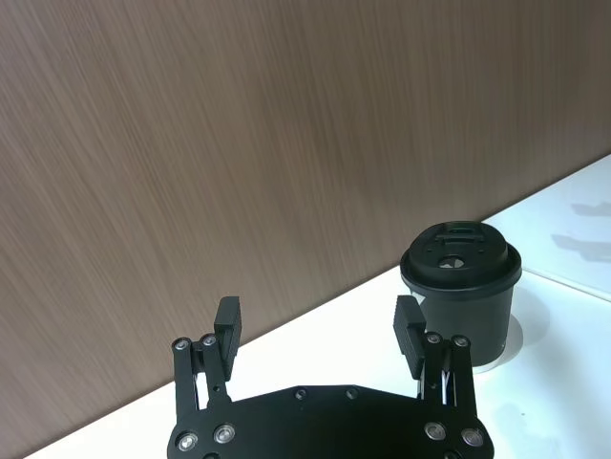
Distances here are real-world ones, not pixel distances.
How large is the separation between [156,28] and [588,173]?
0.619 metres

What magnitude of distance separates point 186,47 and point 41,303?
25.4cm

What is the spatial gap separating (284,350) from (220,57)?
29.4 centimetres

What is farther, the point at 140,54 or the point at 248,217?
the point at 248,217

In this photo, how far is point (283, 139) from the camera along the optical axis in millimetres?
373

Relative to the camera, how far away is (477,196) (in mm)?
516

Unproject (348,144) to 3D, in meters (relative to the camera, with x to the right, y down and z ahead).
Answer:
(0.048, -0.093, 0.406)

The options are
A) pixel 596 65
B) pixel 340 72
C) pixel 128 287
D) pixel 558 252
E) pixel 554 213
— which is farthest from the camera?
pixel 596 65

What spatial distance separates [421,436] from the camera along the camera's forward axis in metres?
0.111

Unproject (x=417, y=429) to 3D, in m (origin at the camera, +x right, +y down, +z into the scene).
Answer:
(0.034, 0.060, 0.113)

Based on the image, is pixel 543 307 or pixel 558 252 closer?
pixel 543 307

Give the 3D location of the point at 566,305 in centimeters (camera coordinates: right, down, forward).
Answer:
(24.7, 7.0, 35.1)

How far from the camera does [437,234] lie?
31.4 cm

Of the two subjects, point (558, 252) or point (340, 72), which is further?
point (558, 252)

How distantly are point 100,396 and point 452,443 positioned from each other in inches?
14.79

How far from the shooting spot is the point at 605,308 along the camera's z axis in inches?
13.20

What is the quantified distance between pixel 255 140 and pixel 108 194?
14.0 cm

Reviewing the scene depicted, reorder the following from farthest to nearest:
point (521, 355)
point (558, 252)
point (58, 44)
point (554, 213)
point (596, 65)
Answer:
1. point (596, 65)
2. point (554, 213)
3. point (558, 252)
4. point (521, 355)
5. point (58, 44)

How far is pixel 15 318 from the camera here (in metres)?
0.320

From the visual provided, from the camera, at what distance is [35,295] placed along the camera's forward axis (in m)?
0.321

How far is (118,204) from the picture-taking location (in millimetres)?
327

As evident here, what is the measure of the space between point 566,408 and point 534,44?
43.3 cm

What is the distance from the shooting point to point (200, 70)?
323mm
